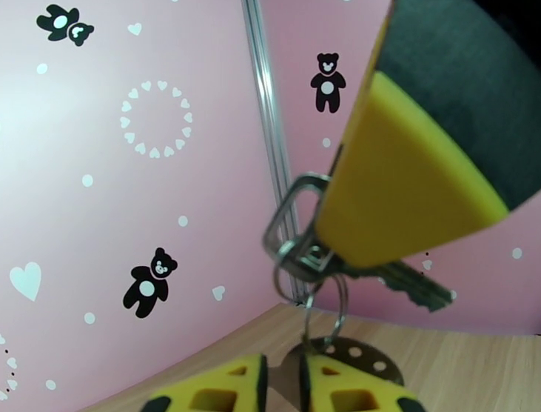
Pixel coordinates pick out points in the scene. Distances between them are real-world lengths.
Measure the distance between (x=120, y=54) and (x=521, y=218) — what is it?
87.4cm

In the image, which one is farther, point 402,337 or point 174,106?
point 174,106

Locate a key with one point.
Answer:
(412, 283)

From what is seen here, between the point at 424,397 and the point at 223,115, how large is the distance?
0.720m

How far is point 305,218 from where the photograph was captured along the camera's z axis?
81.9cm

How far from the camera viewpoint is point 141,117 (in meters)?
0.584

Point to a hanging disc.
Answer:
(355, 359)

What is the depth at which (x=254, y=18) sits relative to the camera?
0.774 metres

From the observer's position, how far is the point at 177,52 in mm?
641

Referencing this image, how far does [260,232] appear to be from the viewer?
2.617ft

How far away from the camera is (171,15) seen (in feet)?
2.045

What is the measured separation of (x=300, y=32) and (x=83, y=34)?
526mm

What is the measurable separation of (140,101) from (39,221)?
0.319 metres

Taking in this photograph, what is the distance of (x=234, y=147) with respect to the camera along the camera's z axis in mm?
754

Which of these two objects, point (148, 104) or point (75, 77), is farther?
point (148, 104)

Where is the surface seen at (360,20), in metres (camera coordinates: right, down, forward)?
(0.198, -0.419, 0.583)

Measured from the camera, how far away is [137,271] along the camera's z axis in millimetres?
563

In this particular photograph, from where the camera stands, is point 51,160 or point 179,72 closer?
point 51,160

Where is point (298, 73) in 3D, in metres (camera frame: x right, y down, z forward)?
(0.070, -0.336, 0.740)
